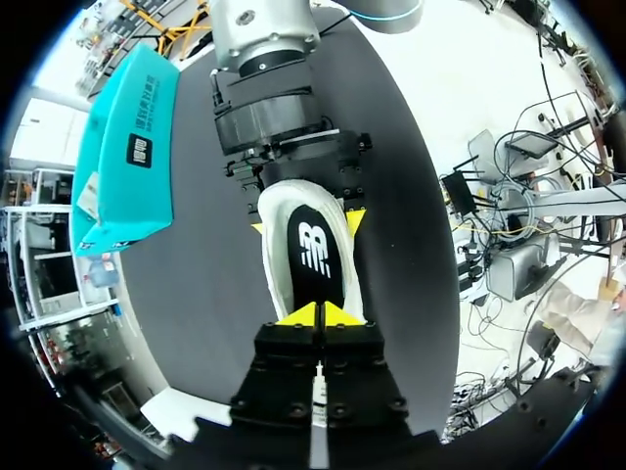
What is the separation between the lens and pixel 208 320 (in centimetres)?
29.2

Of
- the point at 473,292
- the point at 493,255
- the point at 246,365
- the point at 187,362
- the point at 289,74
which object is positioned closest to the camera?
the point at 289,74

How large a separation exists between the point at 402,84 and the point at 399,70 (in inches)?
5.37

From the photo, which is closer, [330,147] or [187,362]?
[330,147]

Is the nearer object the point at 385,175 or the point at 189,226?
the point at 385,175

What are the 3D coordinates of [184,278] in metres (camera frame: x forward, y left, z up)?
(0.299, 0.231, -0.083)

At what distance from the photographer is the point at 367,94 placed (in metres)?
0.239

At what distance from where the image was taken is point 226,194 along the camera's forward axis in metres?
0.278

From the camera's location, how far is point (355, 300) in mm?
180

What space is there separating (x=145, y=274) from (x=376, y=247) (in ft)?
1.513

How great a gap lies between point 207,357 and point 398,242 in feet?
1.277

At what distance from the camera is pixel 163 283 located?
0.312 metres

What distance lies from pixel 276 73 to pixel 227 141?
7.4 cm

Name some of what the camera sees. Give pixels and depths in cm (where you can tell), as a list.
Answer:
- teal box (128, 156)
- black insole (313, 253): 21.4 cm

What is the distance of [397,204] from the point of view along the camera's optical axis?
0.238 meters

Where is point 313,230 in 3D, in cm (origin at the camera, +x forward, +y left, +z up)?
(21.2, 0.4, 0.0)

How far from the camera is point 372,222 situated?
244 mm

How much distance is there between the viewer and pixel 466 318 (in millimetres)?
883
